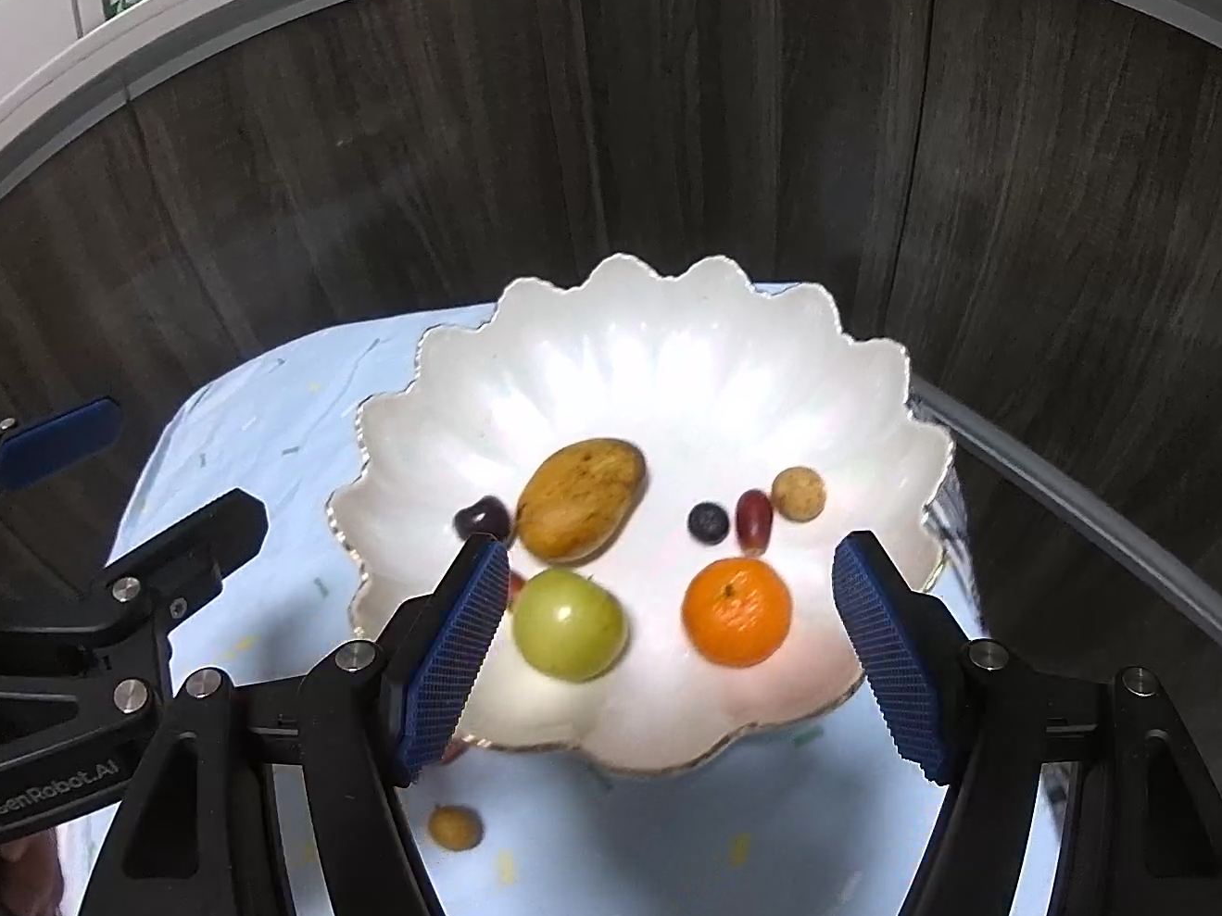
Width of the mango please. (Unit: inches) Roughly is fine. Spell it out. -> Two inches.
Compute the norm of the vector from the grey rail near (1126,548) to the green apple near (567,624). (Unit: inches) Roughly is fine. Spell it out. -> Fifteen inches.
If I'm looking through this camera, how far away is the mango, in inches? Roughly is fine. Spell it out. -> Ten inches.
Depth reading at the green apple, in inches? Roughly is fine. Spell it out. -> Eight inches.
Could you figure out which of the white scalloped bowl and the small brown fruit is farther away? -> The white scalloped bowl.
